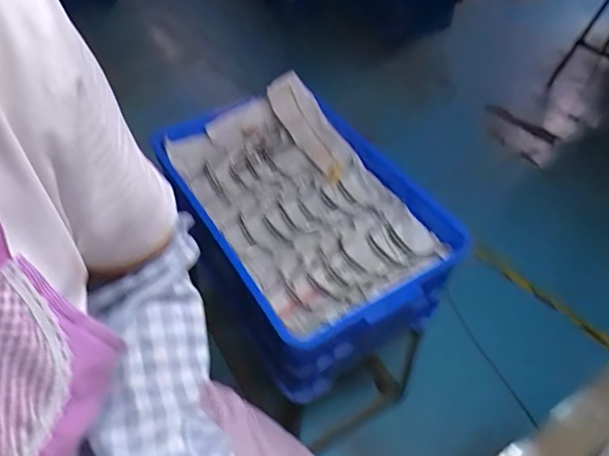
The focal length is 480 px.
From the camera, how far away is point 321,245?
2.639 feet

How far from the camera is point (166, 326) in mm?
378

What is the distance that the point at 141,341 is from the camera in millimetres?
366

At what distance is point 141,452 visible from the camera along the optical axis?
31.7cm

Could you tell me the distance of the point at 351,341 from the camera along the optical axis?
0.719 m

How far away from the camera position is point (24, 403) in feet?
0.755

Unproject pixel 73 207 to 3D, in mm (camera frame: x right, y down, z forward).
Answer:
(-124, -11, 260)

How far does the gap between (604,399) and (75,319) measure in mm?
480

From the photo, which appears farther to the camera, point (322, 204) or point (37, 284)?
point (322, 204)

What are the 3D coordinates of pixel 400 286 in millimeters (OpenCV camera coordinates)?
(143, 87, 723)

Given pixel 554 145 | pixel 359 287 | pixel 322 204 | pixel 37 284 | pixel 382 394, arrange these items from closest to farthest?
pixel 37 284
pixel 359 287
pixel 322 204
pixel 382 394
pixel 554 145

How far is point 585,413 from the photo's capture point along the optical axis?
0.463m

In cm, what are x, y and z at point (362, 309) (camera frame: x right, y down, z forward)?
(8.5, 11.7, 70.1)

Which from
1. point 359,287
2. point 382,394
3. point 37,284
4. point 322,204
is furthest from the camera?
point 382,394

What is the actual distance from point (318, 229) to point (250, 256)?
0.409ft

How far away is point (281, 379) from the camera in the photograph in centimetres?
79.2

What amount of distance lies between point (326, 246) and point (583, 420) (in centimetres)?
44.3

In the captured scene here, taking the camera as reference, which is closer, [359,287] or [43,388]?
[43,388]

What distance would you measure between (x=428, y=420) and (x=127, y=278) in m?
1.294

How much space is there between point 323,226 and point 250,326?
20.5cm

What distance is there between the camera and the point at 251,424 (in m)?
0.548

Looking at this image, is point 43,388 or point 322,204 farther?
point 322,204

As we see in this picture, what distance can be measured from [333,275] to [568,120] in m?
1.841
